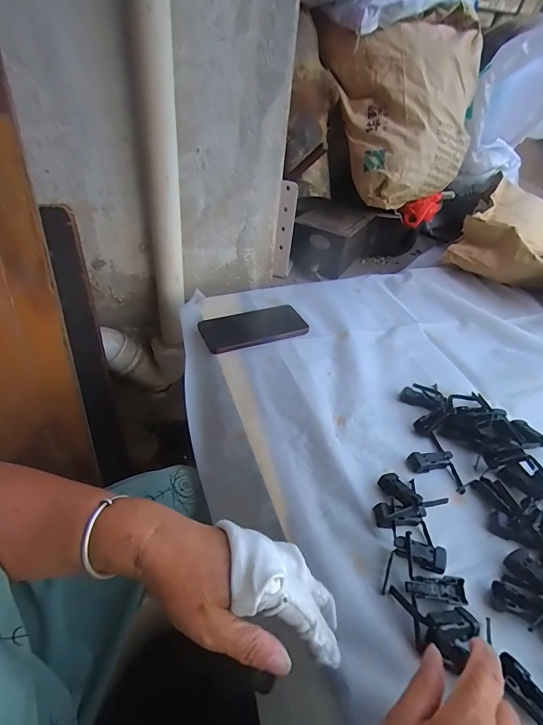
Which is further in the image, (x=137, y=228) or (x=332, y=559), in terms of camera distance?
(x=137, y=228)

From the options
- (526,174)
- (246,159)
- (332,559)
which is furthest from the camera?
(526,174)

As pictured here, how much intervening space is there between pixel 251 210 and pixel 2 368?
51.0 centimetres

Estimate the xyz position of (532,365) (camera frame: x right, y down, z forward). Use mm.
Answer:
(392, 4, 575)

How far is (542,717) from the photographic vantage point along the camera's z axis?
266 mm

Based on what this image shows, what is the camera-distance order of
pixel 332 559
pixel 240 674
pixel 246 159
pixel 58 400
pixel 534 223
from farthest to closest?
pixel 534 223 > pixel 58 400 > pixel 246 159 > pixel 240 674 > pixel 332 559

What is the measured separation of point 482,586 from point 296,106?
2.594 feet

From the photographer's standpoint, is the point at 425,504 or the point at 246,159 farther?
the point at 246,159

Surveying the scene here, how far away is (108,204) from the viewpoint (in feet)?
2.077

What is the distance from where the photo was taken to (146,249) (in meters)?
0.694

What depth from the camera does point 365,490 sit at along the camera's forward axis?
15.87 inches

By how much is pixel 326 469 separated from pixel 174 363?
1.539ft

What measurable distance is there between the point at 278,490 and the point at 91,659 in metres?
0.256

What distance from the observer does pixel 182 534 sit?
0.266 m

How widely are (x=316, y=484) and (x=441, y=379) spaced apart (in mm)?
274

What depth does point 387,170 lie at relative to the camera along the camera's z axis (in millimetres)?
705

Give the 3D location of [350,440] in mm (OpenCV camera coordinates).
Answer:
(94, 93, 456)

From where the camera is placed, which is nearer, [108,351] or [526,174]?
[108,351]

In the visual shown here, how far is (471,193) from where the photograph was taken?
101.2 centimetres

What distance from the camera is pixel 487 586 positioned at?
0.341m

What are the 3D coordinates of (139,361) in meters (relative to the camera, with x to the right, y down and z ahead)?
(-0.265, -0.003, 0.765)

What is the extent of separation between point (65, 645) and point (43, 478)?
0.209 metres

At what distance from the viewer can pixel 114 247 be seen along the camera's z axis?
689 mm
